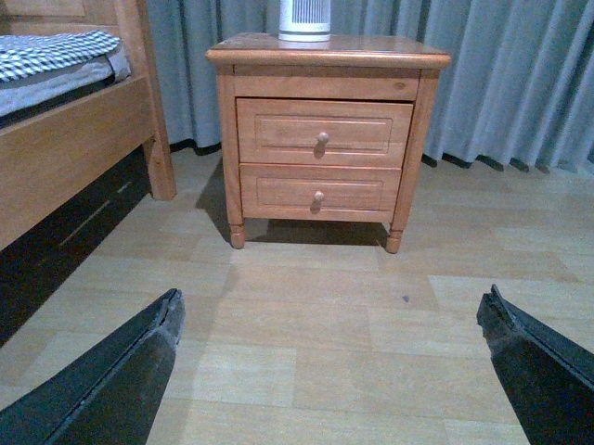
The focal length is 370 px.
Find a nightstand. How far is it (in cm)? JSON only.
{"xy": [325, 120], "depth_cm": 78.8}
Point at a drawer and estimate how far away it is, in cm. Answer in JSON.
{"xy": [281, 130], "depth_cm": 80.1}
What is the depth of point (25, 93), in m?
0.61
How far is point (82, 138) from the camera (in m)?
0.72
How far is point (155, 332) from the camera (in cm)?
8.4
